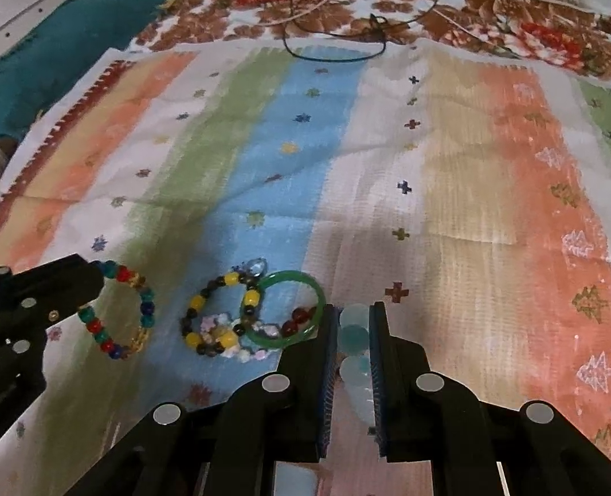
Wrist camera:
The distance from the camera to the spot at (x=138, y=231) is 0.365 m.
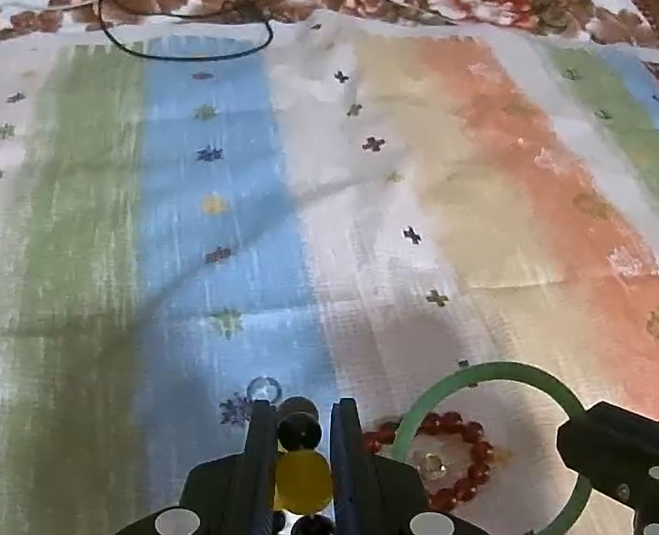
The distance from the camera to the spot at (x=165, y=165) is 0.440 m.
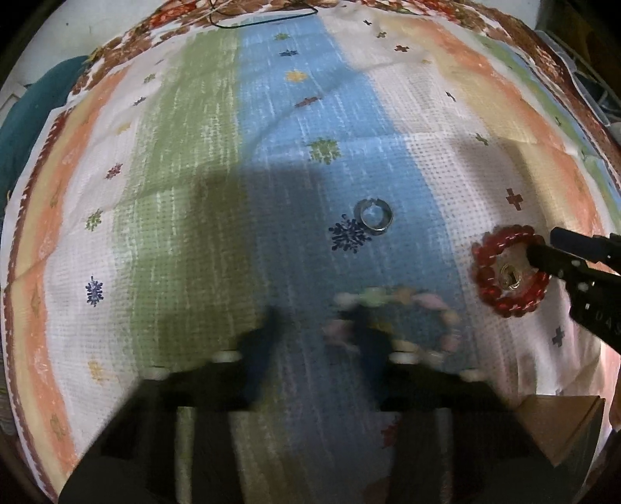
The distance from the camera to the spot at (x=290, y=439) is 0.095 m.
